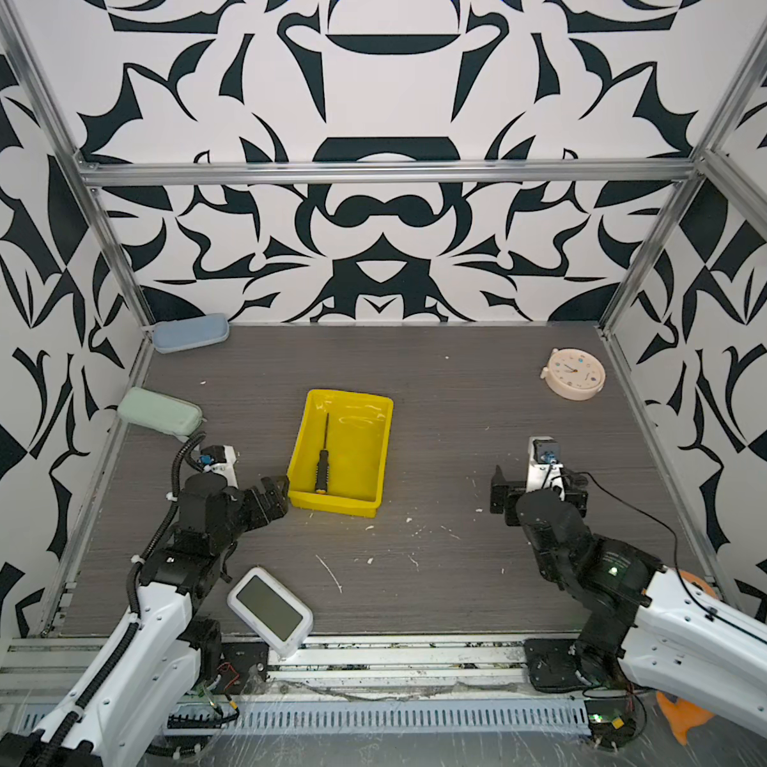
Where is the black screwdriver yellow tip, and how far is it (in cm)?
(323, 471), 94.5 cm
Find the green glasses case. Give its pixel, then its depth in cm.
(165, 412), 103.9 cm
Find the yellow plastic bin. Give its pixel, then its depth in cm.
(359, 433), 103.9 cm
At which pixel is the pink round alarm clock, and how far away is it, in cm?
(573, 374), 110.1 cm
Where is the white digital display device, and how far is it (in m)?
(261, 599), 0.781 m
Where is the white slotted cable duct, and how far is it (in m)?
(316, 717), 0.713 m
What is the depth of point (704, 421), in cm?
94.1
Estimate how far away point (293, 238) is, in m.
1.089
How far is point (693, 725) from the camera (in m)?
0.690
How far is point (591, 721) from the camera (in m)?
0.720
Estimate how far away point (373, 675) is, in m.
0.751
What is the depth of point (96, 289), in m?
1.058
